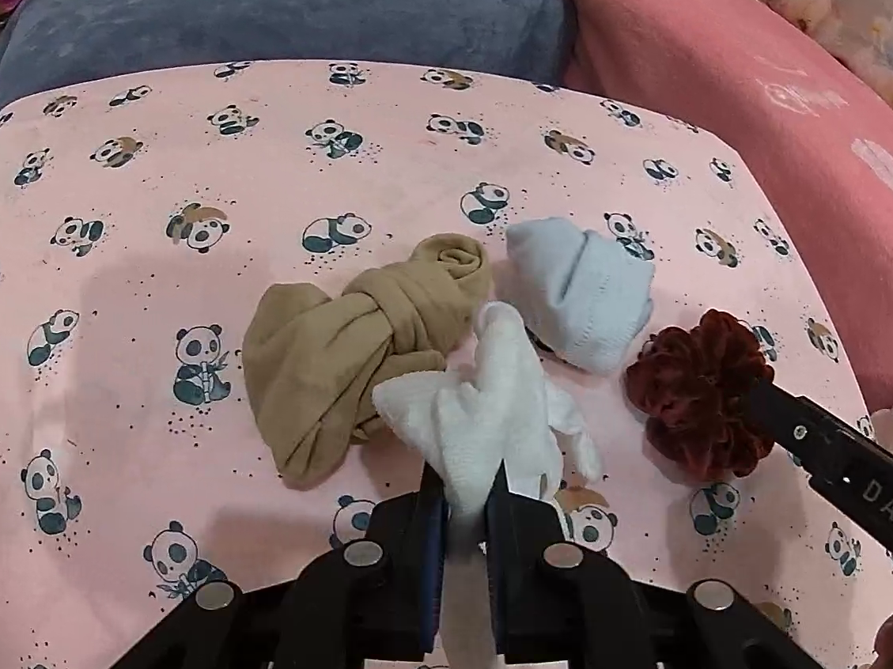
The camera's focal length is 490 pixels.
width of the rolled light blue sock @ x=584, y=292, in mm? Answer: 61 millimetres
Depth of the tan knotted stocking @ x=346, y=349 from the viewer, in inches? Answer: 5.8 inches
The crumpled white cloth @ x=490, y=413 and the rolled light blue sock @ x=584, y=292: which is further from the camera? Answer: the rolled light blue sock
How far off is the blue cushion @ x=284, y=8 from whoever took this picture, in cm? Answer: 36.0 centimetres
